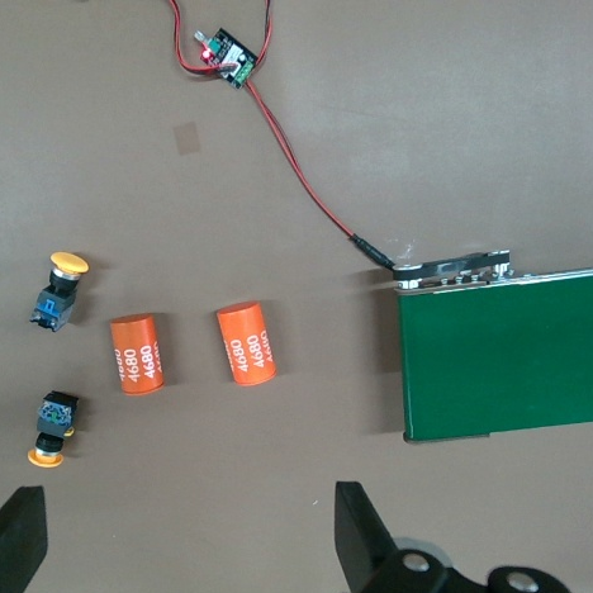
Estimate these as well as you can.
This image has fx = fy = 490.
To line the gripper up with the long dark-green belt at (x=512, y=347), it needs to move 0.286 m to the right.
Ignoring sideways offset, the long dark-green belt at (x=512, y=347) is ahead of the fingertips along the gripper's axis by 0.305 m.
